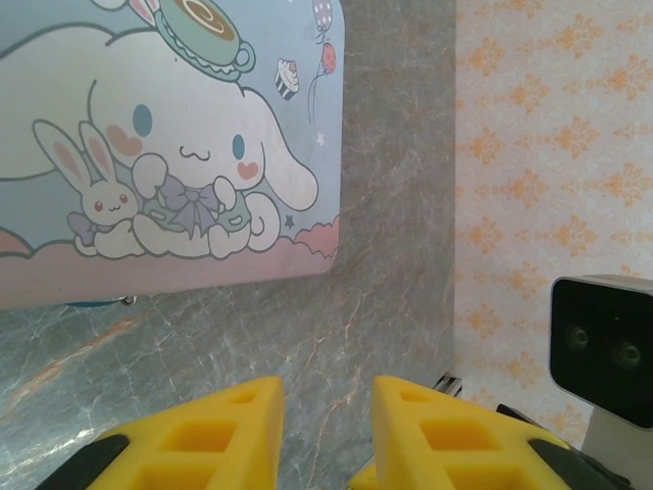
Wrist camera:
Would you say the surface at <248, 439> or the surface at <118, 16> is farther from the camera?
The surface at <118, 16>
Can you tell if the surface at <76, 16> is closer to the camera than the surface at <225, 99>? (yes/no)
Yes
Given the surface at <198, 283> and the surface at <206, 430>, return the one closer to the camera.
The surface at <206, 430>
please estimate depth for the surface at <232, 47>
12.9 cm
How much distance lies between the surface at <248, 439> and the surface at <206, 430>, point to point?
1.2 cm
